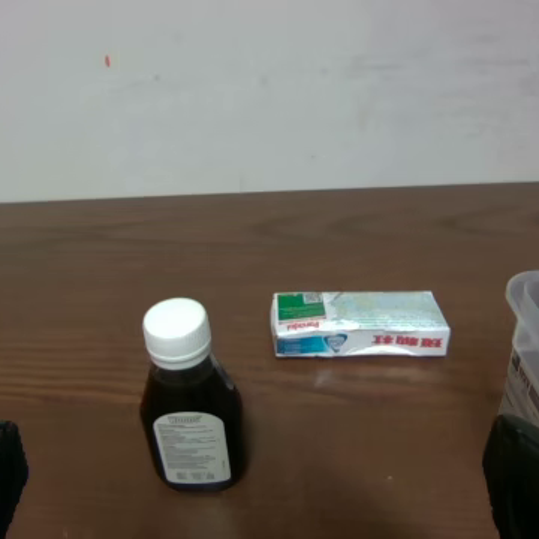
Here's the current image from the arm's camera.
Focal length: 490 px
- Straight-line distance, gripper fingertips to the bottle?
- 143 mm.
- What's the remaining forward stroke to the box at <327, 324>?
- 215 mm.
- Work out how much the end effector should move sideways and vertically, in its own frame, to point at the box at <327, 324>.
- Right 58 mm and down 109 mm.
